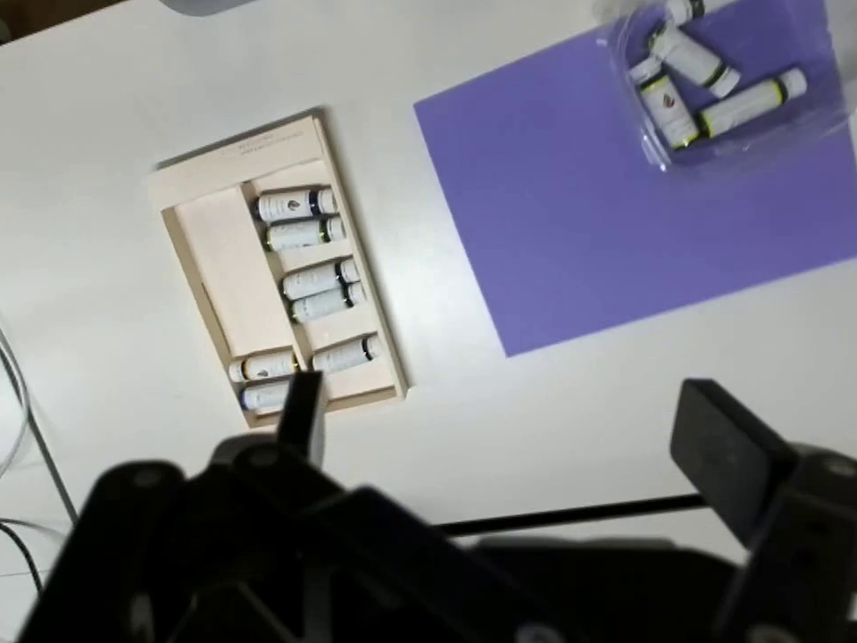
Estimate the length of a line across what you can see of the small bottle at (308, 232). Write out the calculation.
True span ≈ 7.8 cm
Opposite edges: (265, 239), (344, 228)
Span in the image = √((344 − 265)² + (239 − 228)²) = 80 px
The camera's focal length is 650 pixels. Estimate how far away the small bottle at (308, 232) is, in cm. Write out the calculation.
Distance = focal length × true span ÷ span in the image = 650 × 7.8 ÷ 80 = 63.4 cm
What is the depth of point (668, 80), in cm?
52.9
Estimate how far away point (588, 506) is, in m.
0.690
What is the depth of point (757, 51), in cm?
52.2
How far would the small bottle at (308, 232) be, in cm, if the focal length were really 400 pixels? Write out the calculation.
Distance = focal length × true span ÷ span in the image = 400 × 7.8 ÷ 80 = 39.0 cm
